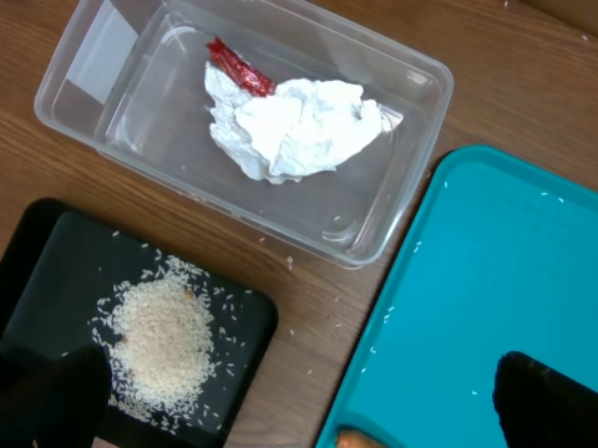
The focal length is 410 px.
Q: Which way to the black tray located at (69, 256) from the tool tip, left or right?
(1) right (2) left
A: (2) left
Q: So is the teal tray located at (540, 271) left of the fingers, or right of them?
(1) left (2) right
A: (2) right
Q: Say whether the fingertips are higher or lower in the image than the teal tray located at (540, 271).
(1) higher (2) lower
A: (2) lower
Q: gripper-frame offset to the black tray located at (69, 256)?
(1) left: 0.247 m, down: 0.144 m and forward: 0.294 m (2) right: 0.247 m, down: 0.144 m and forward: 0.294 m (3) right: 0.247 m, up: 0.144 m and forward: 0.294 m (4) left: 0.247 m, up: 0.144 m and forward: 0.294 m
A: (1) left: 0.247 m, down: 0.144 m and forward: 0.294 m
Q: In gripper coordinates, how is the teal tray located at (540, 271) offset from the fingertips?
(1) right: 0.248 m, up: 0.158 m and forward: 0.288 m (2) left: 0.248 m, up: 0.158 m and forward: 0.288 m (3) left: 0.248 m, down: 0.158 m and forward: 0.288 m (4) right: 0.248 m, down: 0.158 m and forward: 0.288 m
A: (4) right: 0.248 m, down: 0.158 m and forward: 0.288 m
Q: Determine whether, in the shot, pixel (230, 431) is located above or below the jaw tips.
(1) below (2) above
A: (1) below
